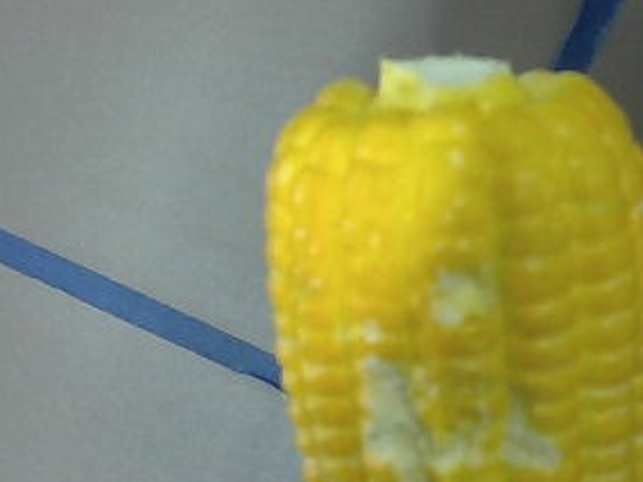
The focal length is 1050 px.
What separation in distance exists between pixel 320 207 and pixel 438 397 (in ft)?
0.092

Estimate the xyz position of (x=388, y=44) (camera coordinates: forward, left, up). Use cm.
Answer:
(28.6, -1.8, 5.4)

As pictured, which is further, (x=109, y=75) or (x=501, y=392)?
(x=109, y=75)

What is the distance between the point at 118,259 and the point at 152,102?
0.158ft

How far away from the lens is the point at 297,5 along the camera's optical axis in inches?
11.30

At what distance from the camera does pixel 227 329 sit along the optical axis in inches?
12.44

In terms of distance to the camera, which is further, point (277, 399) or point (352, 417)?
point (277, 399)

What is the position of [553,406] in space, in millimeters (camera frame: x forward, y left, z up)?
(132, -29, -21)

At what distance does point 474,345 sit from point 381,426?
17mm

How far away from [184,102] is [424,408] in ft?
0.608

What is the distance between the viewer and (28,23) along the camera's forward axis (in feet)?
0.985

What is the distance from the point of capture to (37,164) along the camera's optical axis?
1.021ft

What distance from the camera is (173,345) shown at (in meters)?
0.320

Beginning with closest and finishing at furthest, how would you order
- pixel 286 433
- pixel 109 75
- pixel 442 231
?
pixel 442 231
pixel 109 75
pixel 286 433

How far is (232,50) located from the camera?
0.293m

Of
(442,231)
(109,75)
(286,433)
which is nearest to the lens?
(442,231)

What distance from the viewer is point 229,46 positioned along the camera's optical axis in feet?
0.962

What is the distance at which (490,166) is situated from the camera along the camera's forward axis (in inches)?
4.96

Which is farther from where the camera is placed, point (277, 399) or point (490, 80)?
point (277, 399)

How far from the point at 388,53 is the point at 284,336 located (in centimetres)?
15.8

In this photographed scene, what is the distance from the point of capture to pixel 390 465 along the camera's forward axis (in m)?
0.136

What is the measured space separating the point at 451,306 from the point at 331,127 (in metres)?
0.029

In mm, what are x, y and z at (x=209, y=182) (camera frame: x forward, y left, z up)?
(305, 32, 17)
